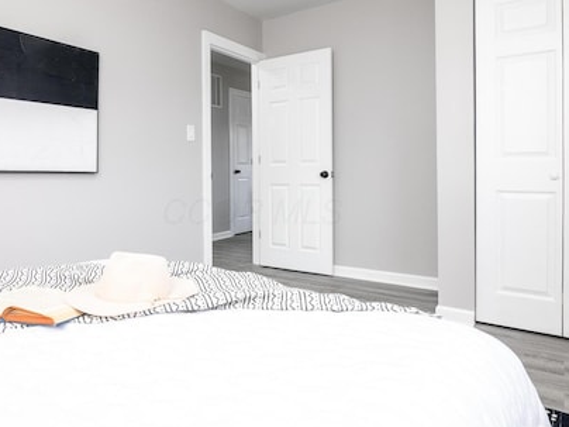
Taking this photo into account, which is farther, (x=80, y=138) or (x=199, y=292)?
(x=80, y=138)

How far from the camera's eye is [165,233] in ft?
11.5

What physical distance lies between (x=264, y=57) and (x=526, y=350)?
3.44m

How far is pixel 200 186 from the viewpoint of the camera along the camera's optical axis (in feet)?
12.6

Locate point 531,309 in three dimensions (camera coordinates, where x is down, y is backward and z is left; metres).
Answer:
(0.57, -2.88, -1.47)

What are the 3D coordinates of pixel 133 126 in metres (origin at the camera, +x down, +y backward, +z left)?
(-0.62, -3.22, 1.08)

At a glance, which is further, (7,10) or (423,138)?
(423,138)

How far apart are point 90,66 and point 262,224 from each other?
7.79ft

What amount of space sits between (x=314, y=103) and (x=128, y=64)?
70.2 inches

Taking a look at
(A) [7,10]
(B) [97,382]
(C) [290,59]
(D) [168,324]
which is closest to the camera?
(B) [97,382]

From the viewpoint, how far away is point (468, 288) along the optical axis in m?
3.04

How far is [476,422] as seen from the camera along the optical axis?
0.72m

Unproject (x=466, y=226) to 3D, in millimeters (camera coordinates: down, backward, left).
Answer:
(79, -3011, -1141)

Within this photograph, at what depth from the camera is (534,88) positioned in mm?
2804

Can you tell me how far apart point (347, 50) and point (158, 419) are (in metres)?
4.12

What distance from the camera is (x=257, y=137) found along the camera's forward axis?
15.3ft

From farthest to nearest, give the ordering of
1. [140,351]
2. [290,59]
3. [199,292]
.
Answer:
[290,59] > [199,292] > [140,351]

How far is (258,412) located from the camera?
61 cm

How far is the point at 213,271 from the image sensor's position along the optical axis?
152 cm

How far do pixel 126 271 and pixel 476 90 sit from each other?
8.41ft

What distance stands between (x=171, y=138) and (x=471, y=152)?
2.13 meters

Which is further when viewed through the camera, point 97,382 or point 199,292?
point 199,292

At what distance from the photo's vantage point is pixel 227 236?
22.2 feet
